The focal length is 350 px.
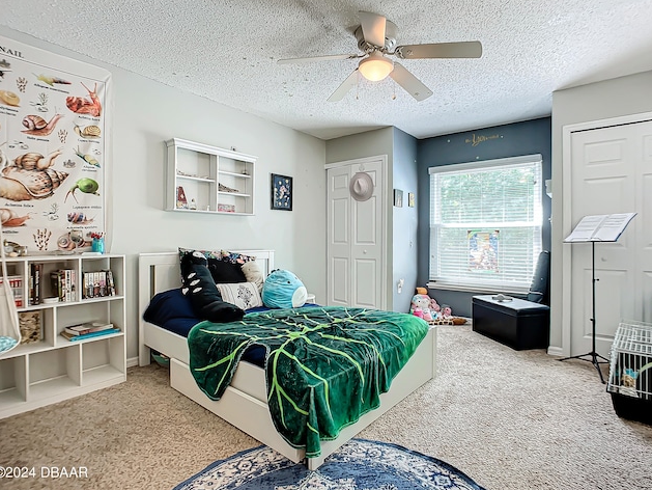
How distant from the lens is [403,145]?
492 cm

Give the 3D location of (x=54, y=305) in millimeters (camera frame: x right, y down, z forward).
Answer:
(-1919, 428, 2457)

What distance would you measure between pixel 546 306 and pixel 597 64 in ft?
7.59

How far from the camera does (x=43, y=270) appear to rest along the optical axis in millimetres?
2586

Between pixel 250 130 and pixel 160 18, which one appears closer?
pixel 160 18

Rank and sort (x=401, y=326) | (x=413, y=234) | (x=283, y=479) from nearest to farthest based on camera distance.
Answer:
(x=283, y=479) < (x=401, y=326) < (x=413, y=234)

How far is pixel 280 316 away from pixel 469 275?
126 inches

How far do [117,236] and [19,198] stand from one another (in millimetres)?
719

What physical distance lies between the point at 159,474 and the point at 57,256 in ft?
5.56

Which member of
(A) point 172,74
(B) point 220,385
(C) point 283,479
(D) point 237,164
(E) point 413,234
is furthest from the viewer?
(E) point 413,234

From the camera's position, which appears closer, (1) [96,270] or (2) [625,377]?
(2) [625,377]

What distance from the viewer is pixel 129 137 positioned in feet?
10.3

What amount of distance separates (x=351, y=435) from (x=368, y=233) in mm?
3137

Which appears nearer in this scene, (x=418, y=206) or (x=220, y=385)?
(x=220, y=385)

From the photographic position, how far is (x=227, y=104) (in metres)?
3.89

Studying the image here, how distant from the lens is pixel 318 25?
8.04 ft

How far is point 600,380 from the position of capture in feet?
9.31

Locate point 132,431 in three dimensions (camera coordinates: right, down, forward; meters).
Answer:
(-1.17, 1.12, 2.09)

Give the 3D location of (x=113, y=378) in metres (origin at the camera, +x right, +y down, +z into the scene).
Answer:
(-1.69, 1.06, 2.76)

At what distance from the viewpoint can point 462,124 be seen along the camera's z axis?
4.61 metres

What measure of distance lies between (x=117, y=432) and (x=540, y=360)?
3.53 m

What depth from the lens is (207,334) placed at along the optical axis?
2314 mm

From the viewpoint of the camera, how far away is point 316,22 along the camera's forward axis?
2.42 m
